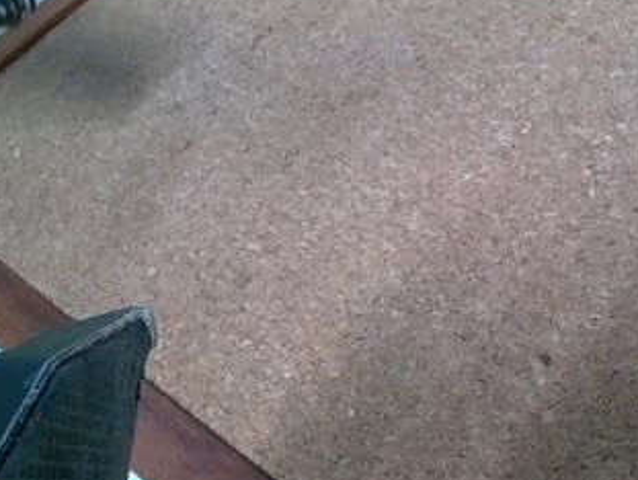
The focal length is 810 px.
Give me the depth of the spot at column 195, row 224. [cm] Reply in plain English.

The spot at column 195, row 224 is at a depth of 23.7 cm.

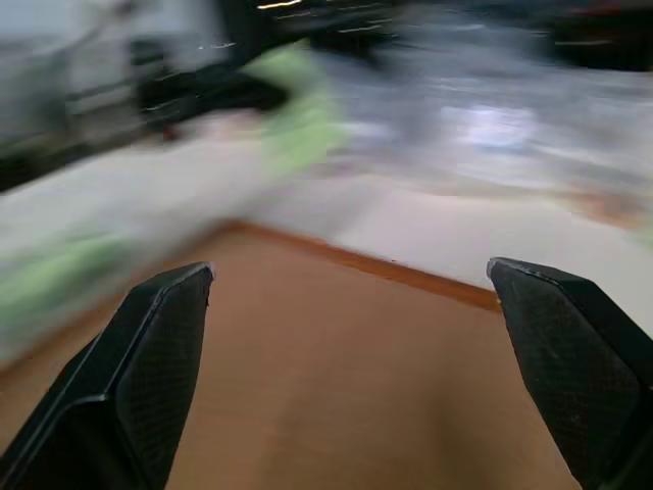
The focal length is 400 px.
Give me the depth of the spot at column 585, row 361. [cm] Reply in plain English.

The spot at column 585, row 361 is at a depth of 6.6 cm.

